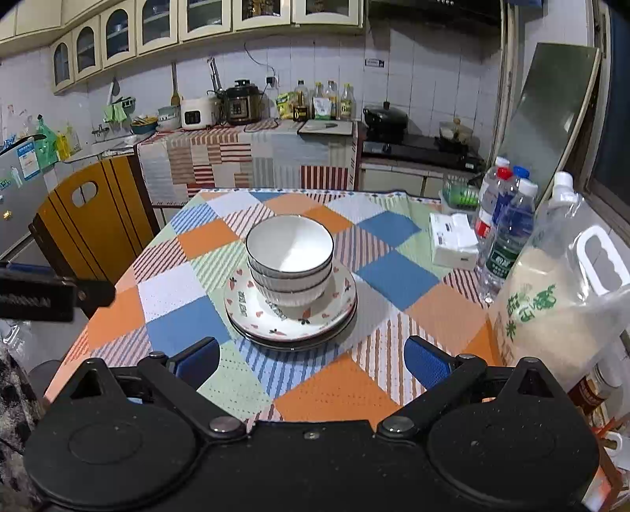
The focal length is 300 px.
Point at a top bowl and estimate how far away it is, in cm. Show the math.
Pixel: (285, 246)
Endpoints: (246, 246), (333, 246)
Span in pixels = 333 - 246 = 87 px
Actual span ~ 12.4 cm
Depth = focal length * actual span / span in pixels = 300 * 12.4 / 87 = 42.8 cm
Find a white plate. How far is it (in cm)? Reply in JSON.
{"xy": [259, 317], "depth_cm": 44.7}
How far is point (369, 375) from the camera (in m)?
0.390
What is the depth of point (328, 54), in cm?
145.5
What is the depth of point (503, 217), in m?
0.410
